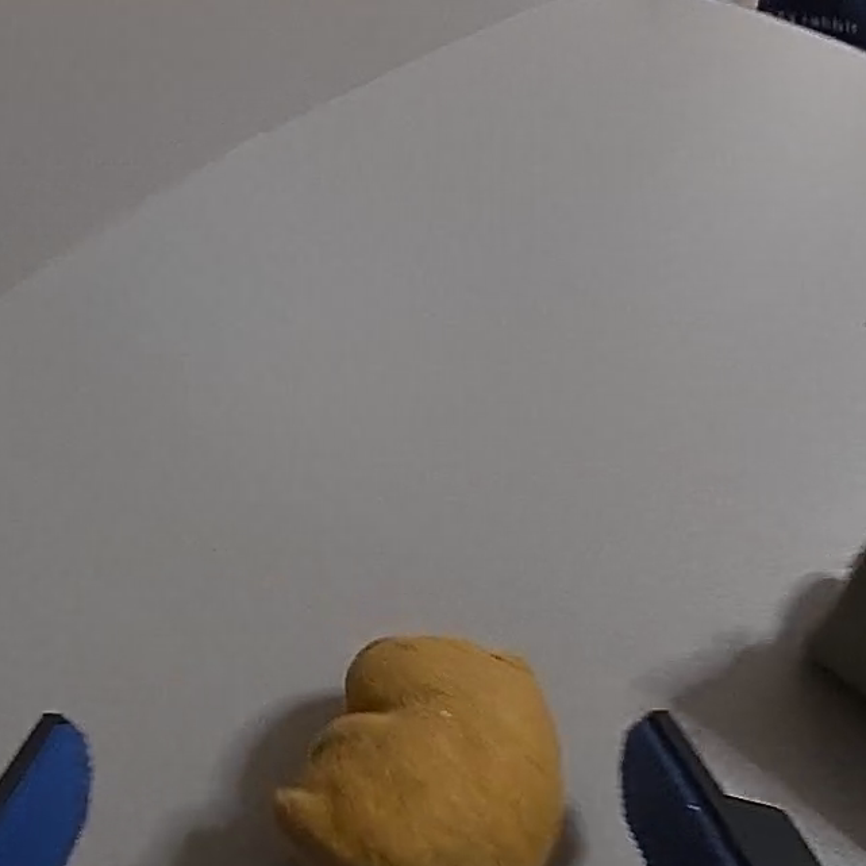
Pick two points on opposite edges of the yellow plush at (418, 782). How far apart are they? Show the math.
Real span ≈ 3.3 cm
Edges: (324, 728), (549, 858)
Span in pixels = √((549 - 324)² + (858 - 728)²) = 260 px
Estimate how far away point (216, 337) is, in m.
0.195
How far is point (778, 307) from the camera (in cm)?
19.9
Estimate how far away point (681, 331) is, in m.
0.192
